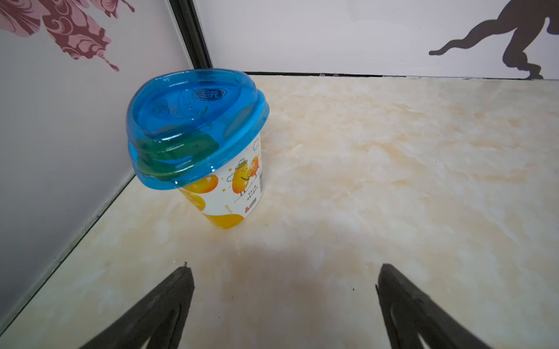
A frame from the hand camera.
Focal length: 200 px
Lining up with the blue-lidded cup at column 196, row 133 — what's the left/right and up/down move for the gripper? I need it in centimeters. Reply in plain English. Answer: In the wrist camera view, aligning the jaws with the blue-lidded cup at column 196, row 133 takes a move of 4.9 cm left and 5.4 cm up.
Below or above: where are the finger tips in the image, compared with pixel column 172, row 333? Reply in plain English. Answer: In the image, the finger tips are above pixel column 172, row 333.
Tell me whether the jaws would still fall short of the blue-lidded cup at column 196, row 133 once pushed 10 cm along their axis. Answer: No.
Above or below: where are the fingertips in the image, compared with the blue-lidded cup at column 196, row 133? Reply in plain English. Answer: The fingertips appear below the blue-lidded cup at column 196, row 133 in the image.
